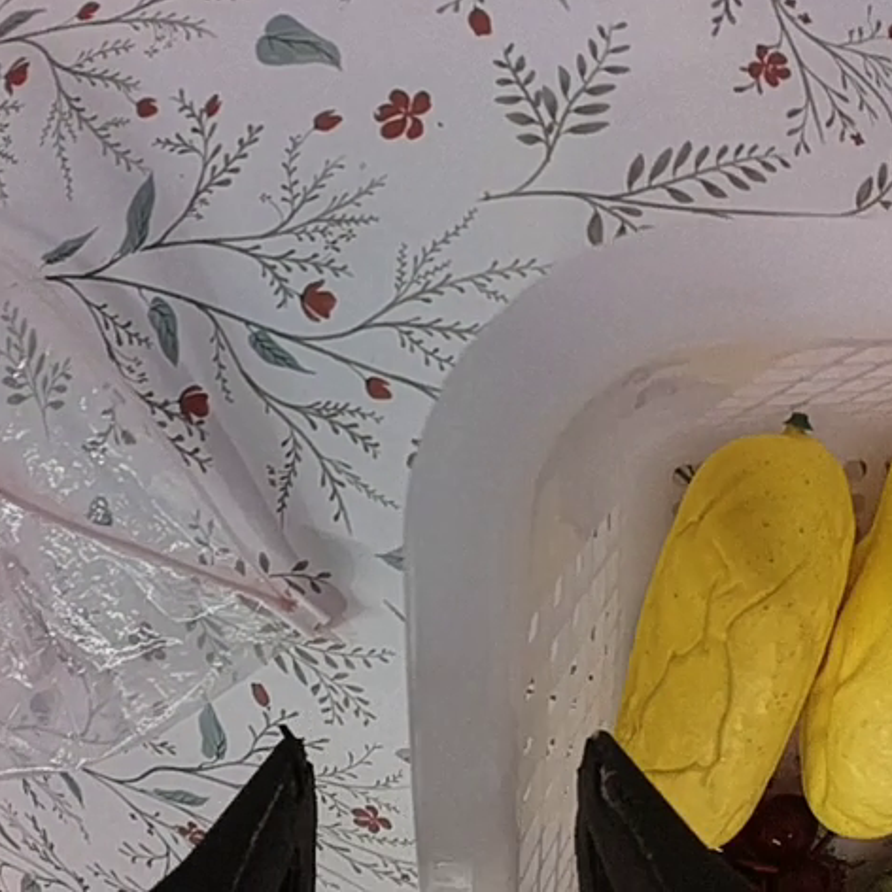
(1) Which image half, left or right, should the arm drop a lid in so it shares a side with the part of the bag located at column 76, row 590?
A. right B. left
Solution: B
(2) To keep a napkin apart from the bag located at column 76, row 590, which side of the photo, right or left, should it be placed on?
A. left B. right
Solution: B
